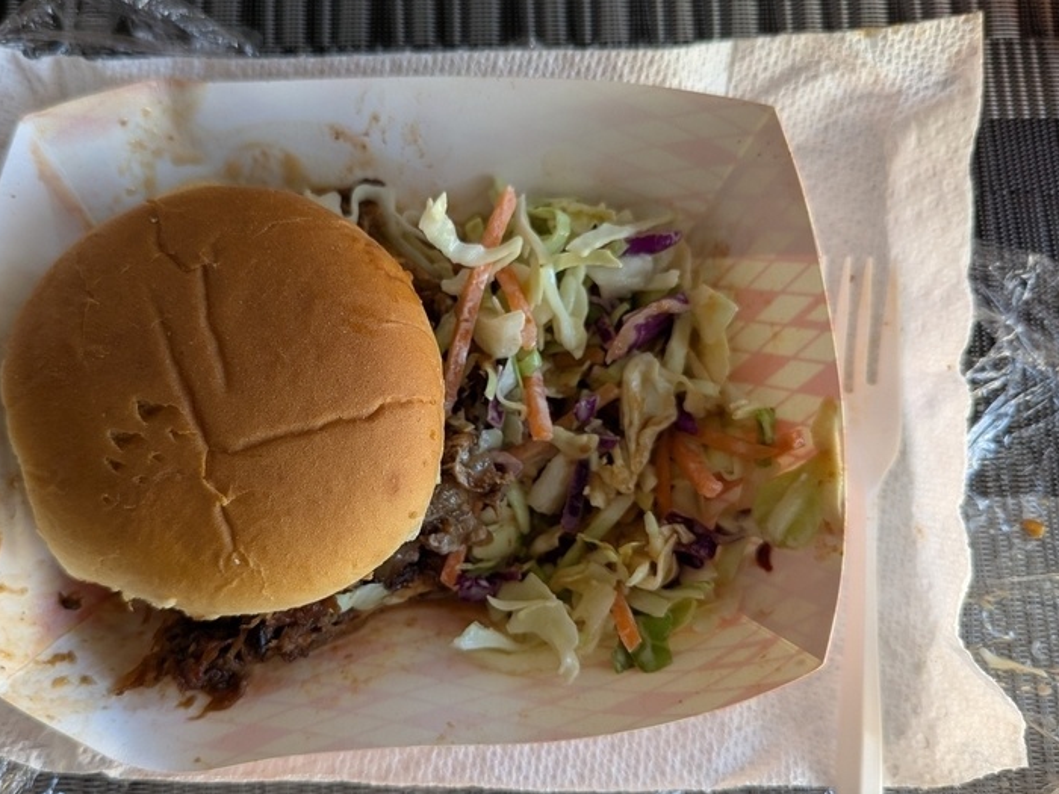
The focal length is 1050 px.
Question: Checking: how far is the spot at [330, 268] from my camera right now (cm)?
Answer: About 24.0 cm.

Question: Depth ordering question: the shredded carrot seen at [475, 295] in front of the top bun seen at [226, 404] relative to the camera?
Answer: No.

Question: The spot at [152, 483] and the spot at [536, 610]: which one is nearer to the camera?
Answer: Going with the spot at [152, 483].

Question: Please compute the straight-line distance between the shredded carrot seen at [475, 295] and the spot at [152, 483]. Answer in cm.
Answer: 10.0 cm or so.

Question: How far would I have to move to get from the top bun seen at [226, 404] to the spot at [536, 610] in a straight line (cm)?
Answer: My estimate is 10.1 cm.

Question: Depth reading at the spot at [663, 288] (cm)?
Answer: The depth is 29.2 cm.

